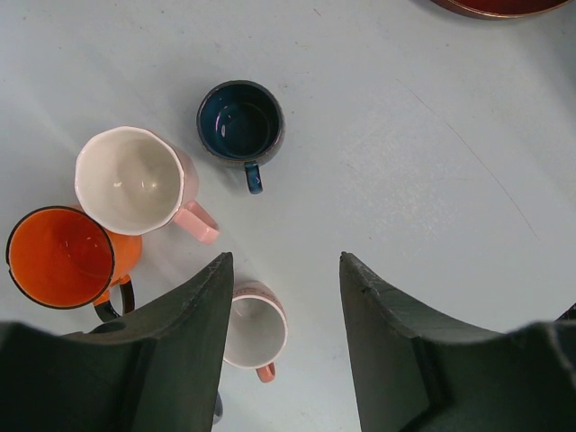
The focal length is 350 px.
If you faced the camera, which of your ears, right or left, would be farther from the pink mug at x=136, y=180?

Left.

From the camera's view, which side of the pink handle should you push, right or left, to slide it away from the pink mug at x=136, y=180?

Left.

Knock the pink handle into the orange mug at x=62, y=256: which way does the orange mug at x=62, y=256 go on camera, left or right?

Left.

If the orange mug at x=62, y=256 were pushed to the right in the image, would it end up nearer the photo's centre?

Yes.

